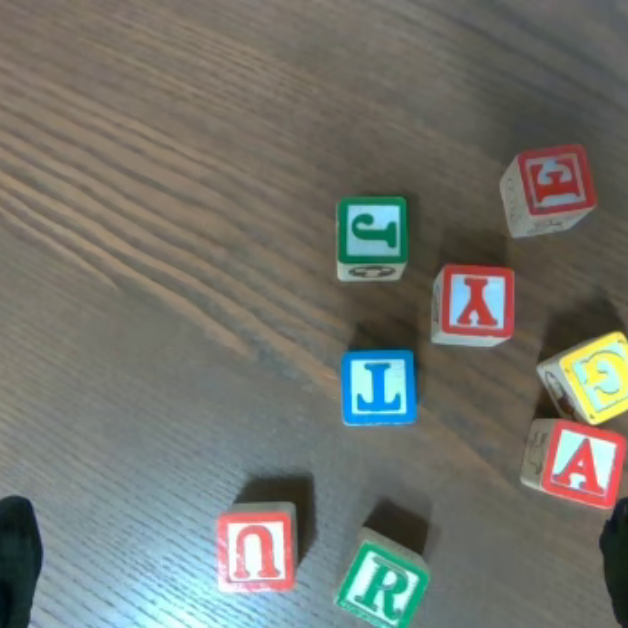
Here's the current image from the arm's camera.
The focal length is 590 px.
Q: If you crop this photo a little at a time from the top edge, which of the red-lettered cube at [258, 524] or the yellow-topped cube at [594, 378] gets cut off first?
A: the yellow-topped cube
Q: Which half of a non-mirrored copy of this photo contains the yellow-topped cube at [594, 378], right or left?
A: right
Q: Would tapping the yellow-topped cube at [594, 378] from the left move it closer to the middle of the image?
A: no
